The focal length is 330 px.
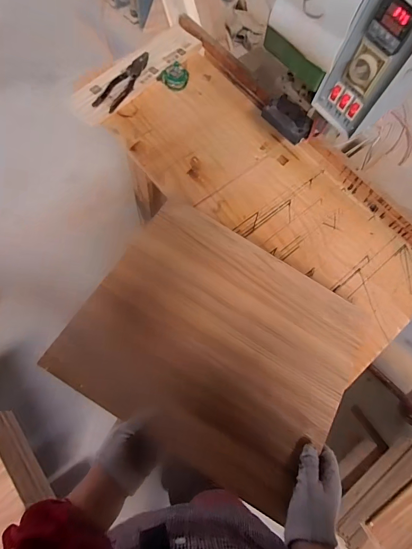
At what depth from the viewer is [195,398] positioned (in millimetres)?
493

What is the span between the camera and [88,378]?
0.468 meters

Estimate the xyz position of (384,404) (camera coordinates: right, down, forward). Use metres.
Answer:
(0.696, 0.508, 1.283)

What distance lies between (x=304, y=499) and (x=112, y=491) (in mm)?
242

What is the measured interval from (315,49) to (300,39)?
2.7cm

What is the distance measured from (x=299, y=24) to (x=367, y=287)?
0.453m

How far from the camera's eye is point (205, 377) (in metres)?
0.504

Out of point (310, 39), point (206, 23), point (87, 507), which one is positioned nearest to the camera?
point (87, 507)

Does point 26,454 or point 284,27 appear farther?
point 26,454

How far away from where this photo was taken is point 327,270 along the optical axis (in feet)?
2.103

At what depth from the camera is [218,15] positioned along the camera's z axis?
146.0 cm

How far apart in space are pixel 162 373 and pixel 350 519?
90.9cm

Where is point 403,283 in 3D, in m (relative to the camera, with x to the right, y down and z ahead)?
(0.389, 0.018, 0.648)

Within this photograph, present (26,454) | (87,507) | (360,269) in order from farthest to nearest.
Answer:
1. (26,454)
2. (360,269)
3. (87,507)

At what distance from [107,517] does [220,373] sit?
228 millimetres

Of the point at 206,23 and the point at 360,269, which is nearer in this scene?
the point at 360,269

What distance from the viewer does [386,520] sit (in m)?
0.851

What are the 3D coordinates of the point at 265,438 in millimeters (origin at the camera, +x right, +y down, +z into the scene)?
(87, 240, 482)

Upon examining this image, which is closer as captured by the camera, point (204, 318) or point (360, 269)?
point (204, 318)

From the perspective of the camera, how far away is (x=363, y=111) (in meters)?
0.465

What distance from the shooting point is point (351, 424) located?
49.03 inches

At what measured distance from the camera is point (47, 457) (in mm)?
1178

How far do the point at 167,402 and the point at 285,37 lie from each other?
1.823 ft
